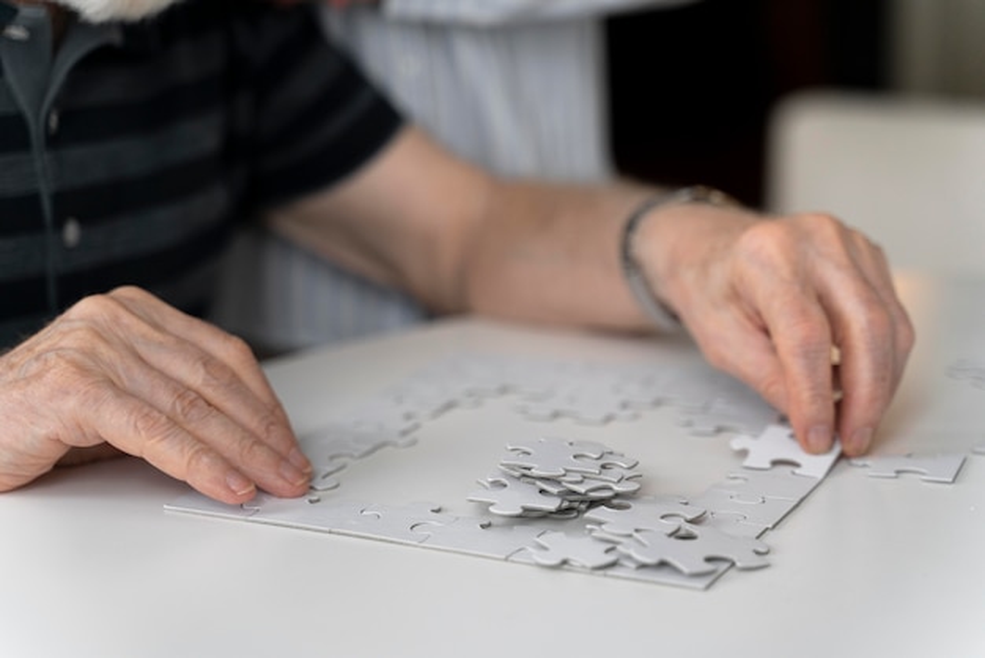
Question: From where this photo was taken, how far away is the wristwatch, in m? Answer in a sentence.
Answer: The depth is 0.849 m.

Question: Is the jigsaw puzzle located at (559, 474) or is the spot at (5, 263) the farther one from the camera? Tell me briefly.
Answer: The spot at (5, 263).

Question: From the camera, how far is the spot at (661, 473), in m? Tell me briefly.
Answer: Roughly 0.670 m.

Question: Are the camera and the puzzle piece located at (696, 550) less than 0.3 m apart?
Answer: No

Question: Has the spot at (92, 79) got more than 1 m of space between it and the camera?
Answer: No

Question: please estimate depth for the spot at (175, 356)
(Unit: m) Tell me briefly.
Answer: 0.667 m.

